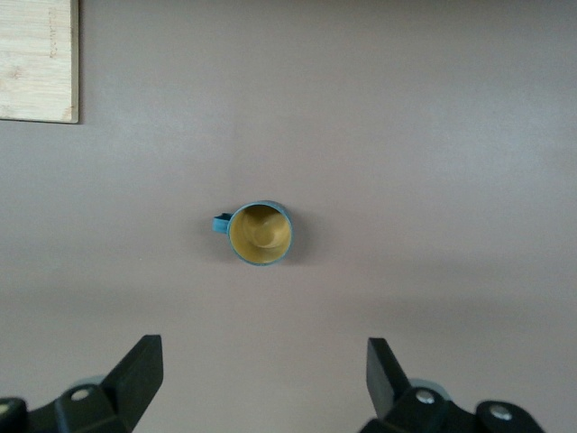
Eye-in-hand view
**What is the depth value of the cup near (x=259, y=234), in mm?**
Somewhere near 545 millimeters.

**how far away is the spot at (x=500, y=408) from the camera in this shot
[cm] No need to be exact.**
It's about 10 centimeters away.

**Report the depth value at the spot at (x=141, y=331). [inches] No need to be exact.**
22 inches or so.

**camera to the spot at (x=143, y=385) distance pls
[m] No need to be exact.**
0.13 meters, roughly.

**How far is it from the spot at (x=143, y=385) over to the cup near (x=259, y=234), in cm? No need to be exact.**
Somewhere around 41 centimeters.

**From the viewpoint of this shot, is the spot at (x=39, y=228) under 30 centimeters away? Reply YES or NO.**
NO.

